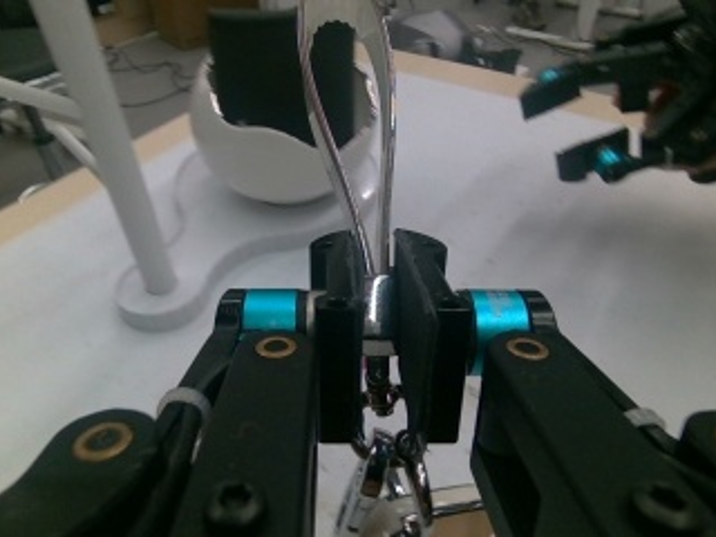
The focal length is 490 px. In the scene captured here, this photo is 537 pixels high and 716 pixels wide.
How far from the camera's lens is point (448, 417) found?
0.279 feet

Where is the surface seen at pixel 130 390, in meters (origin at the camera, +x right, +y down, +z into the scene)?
(-0.126, 0.067, 0.261)

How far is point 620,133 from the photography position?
0.281m

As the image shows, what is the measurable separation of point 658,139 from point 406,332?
0.842ft

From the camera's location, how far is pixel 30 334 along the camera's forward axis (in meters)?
0.287

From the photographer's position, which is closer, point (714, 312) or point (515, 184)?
point (714, 312)

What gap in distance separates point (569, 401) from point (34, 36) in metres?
1.306

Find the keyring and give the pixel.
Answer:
(356,135)

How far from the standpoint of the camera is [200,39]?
241.2 centimetres

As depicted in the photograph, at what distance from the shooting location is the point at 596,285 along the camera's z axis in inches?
13.10

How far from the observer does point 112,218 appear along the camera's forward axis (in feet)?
1.220

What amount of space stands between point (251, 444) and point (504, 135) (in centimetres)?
47.7

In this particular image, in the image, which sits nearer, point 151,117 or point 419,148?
point 419,148

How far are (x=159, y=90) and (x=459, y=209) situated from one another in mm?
2019

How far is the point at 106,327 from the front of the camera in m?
0.293

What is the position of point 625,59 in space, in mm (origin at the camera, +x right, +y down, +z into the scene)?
(163, -128, 304)

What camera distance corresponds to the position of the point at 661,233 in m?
0.374
